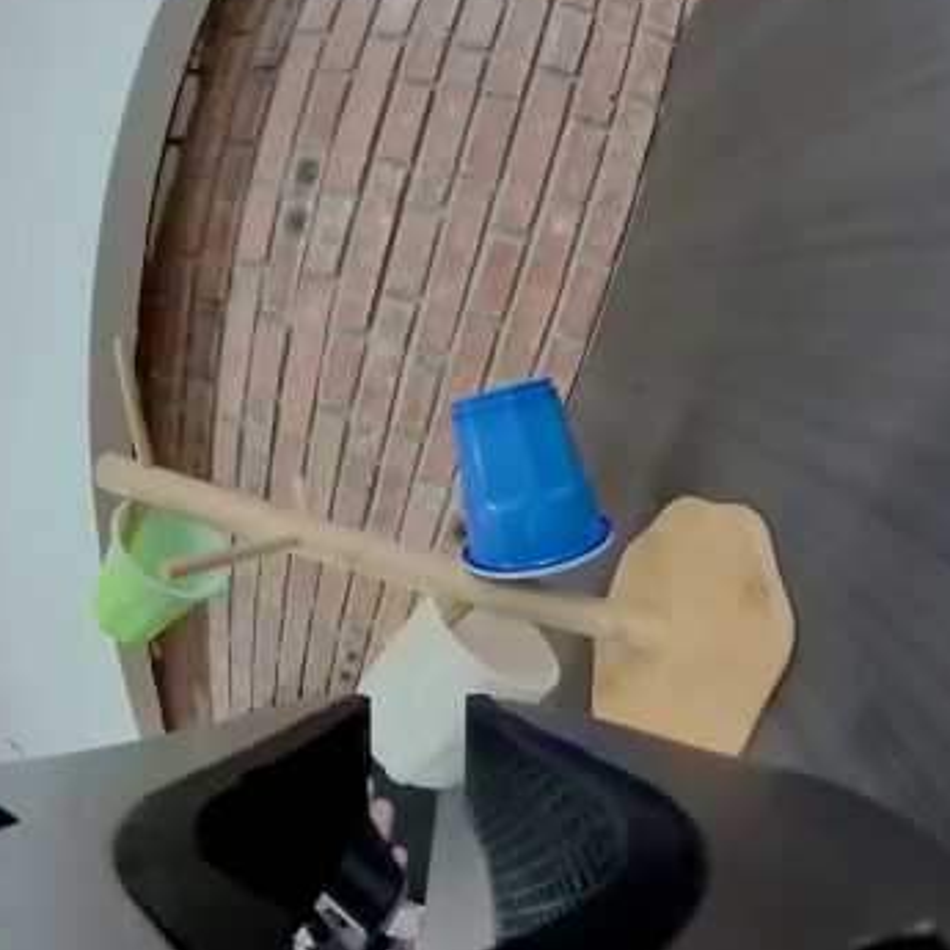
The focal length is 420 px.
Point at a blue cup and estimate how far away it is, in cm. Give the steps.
Pixel: (521, 483)
Edges: (497, 390), (546, 574)
Size in pixels = sqrt((546 - 497)**2 + (574 - 390)**2) = 190 px
Real size ~ 8.0 cm
Distance from the camera = focal length * real size / size in pixels = 420 * 8.0 / 190 = 17.7 cm
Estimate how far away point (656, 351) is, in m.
0.334
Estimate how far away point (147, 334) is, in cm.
61.7
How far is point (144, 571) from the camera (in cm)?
20.4
